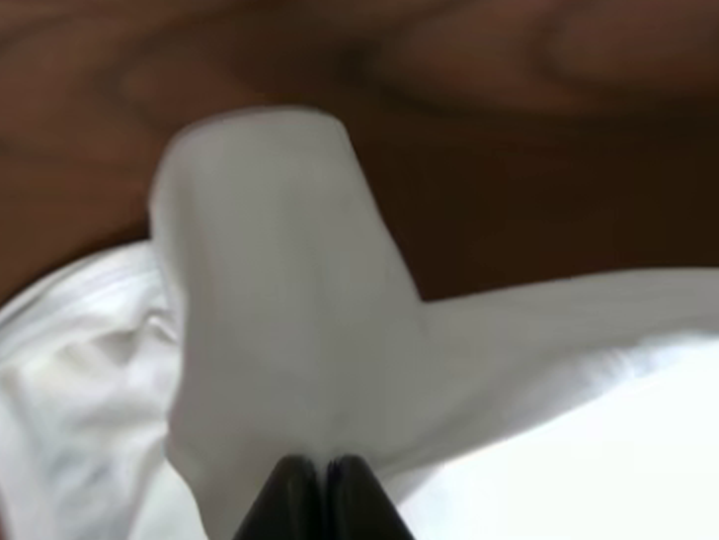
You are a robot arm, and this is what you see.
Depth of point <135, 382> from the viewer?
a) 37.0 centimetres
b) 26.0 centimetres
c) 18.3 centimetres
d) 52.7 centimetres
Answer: b) 26.0 centimetres
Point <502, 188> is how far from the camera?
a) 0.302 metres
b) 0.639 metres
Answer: a) 0.302 metres
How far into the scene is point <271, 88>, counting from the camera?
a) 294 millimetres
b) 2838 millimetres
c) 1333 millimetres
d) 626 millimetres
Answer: a) 294 millimetres
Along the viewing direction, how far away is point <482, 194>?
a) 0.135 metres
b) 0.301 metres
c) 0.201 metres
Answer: b) 0.301 metres
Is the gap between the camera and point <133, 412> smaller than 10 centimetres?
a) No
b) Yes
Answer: a) No
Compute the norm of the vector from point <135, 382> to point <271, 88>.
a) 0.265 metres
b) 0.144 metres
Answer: b) 0.144 metres
